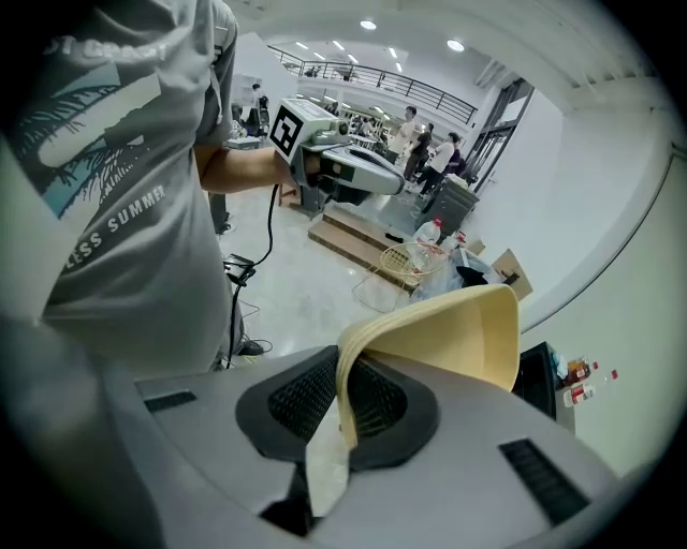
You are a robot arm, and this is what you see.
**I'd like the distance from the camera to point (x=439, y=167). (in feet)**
9.9 feet.

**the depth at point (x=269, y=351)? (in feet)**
3.4 feet.

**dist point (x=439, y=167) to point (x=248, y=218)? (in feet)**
13.1 feet.

